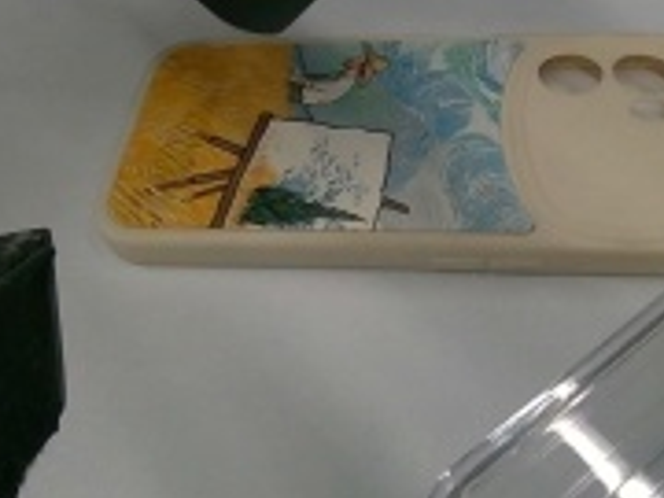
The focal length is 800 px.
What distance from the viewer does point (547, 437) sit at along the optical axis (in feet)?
0.581

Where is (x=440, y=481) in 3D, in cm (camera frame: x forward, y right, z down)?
(17.2, 2.3, 4.9)

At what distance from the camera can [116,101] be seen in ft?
0.860

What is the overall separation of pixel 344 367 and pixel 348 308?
0.016 m

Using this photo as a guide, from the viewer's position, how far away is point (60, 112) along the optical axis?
0.263 metres

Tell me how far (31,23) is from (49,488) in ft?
0.588

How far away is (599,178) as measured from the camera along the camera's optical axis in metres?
0.202

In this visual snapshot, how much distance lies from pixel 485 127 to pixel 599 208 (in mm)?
39

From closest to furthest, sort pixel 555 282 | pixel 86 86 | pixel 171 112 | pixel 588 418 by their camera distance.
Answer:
pixel 588 418
pixel 555 282
pixel 171 112
pixel 86 86

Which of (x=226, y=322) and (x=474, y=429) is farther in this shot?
(x=226, y=322)

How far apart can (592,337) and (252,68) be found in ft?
0.414

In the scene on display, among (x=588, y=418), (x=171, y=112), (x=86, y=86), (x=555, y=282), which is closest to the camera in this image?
(x=588, y=418)

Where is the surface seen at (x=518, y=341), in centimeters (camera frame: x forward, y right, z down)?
(19.2, 4.5, 2.2)

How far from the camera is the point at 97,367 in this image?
0.205 metres

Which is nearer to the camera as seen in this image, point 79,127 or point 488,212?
point 488,212

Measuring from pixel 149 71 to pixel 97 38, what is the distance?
1.91 inches

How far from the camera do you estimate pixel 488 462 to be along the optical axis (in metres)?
0.173

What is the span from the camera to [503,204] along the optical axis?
201 millimetres

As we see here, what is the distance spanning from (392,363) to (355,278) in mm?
26

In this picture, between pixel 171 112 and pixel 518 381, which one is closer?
pixel 518 381

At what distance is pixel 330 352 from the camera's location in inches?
7.78

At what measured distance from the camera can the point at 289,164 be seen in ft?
0.711

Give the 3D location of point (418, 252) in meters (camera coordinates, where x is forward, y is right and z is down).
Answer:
(0.200, 0.022, 0.001)
